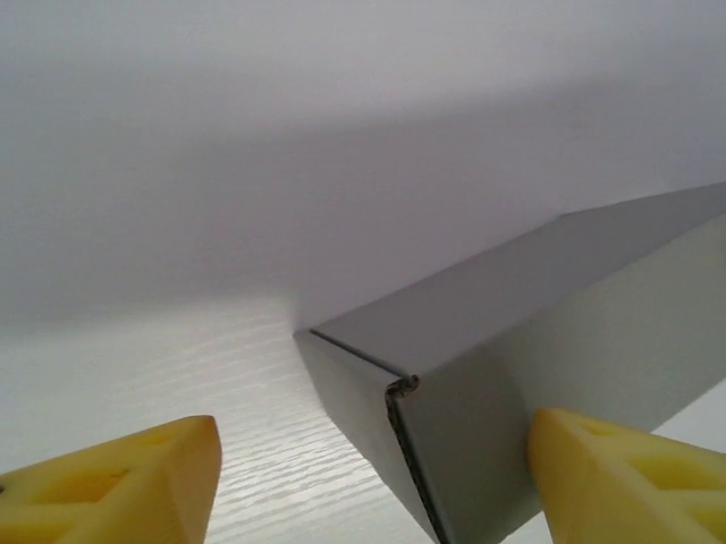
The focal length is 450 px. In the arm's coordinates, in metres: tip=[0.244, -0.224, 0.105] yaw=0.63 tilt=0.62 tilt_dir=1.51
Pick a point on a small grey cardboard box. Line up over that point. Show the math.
Small grey cardboard box: at (593, 314)
Where the gripper would land: (369, 436)
Gap right in the picture: about 0.058 m
Gap up in the picture: about 0.023 m
Picture right, in the arm's axes = (cos(yaw), sin(yaw)) = (cos(0.63), sin(0.63)) = (0.808, 0.589)
Picture up, in the arm's axes = (-sin(yaw), cos(yaw)) = (-0.589, 0.808)
Move = gap right * picture right + gap up * picture up = 0.058 * (0.808, 0.589) + 0.023 * (-0.589, 0.808) = (0.033, 0.053) m
Goal = tip + move = (0.244, -0.224) + (0.033, 0.053) = (0.277, -0.171) m
Length of the move = sqrt(0.033^2 + 0.053^2) = 0.062 m
Lined up before the move (within 0.02 m)? 0.062 >= 0.02, so no
